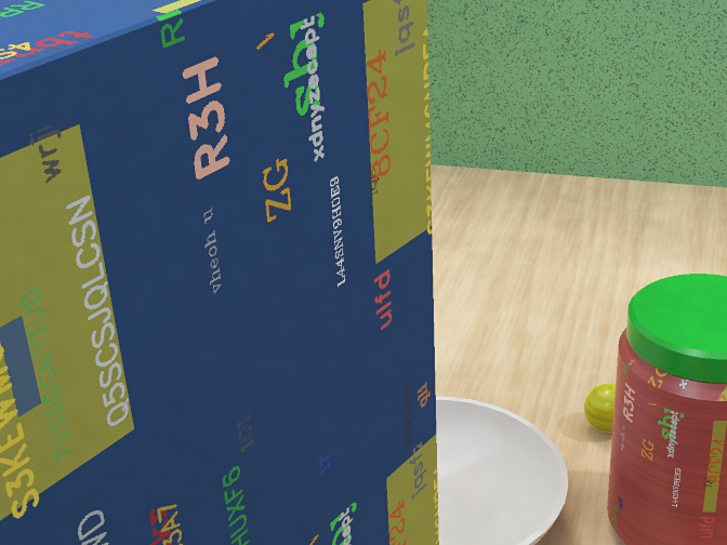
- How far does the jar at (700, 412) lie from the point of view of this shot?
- 0.47 m
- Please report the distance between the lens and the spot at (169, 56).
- 0.24 m
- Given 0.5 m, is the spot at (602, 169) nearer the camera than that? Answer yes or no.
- no
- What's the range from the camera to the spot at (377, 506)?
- 0.36 m
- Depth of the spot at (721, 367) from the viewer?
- 0.46 m
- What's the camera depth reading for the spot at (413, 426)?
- 0.36 m
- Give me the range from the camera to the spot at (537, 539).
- 0.50 m
